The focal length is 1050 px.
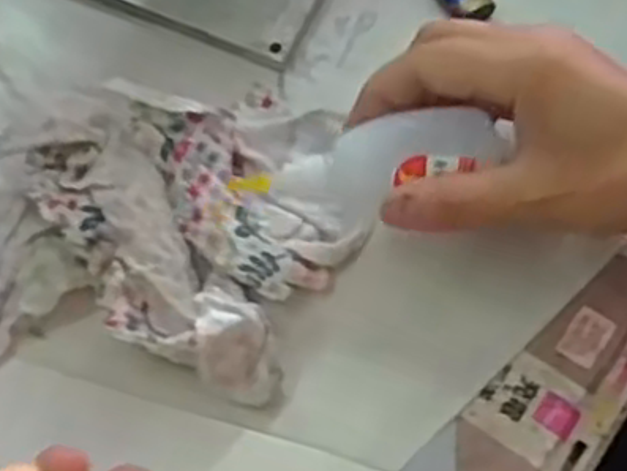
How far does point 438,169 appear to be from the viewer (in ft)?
1.278

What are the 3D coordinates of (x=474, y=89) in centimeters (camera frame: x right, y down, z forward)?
(5.8, -5.2, 37.4)

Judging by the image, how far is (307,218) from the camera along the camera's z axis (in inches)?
16.89

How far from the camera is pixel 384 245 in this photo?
42.9cm

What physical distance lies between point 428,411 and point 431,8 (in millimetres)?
186

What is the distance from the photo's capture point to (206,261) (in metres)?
0.418

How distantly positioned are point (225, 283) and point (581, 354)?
145 mm

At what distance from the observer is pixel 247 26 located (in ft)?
1.533

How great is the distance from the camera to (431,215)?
1.250 feet

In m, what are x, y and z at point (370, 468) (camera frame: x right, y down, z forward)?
(0.021, 0.088, 0.392)

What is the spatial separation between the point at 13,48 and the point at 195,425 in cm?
19.3

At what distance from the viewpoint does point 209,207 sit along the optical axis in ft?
1.363

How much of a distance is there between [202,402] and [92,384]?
0.145 ft

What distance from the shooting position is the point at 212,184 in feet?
1.380

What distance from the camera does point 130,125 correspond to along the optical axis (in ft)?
1.440

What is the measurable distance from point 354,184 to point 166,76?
0.380 feet

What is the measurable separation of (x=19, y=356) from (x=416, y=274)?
16.1cm

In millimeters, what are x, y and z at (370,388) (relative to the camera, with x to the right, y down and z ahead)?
(22, 60, 409)
